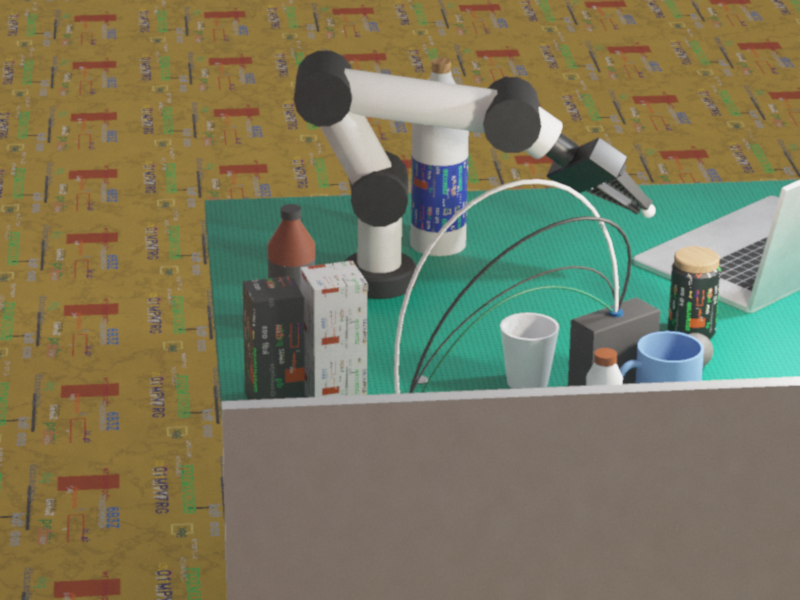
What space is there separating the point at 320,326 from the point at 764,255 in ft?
2.351

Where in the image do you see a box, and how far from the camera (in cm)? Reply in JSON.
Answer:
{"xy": [334, 330], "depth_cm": 339.2}

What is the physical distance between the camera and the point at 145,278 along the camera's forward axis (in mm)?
5184

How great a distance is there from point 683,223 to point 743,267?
0.660 ft

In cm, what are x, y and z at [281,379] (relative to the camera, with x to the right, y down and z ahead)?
(-16.4, 11.0, 342.0)

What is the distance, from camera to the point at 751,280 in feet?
12.467

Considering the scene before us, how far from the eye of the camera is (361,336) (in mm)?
3409

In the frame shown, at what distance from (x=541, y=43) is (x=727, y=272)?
269.9 centimetres

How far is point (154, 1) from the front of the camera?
6.703 meters

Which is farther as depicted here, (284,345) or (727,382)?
(284,345)

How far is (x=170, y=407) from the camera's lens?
184.64 inches

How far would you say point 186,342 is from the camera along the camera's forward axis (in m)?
4.927

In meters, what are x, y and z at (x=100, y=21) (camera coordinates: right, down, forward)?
(-0.795, -0.740, 6.560)

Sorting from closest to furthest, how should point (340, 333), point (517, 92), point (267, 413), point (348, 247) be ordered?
point (267, 413) < point (340, 333) < point (517, 92) < point (348, 247)

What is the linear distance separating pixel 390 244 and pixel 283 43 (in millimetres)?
2759

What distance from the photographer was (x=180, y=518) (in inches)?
170.63

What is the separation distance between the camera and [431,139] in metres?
3.811

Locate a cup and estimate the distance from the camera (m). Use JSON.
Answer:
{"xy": [528, 349], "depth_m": 3.459}

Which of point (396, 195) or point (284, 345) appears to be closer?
point (284, 345)
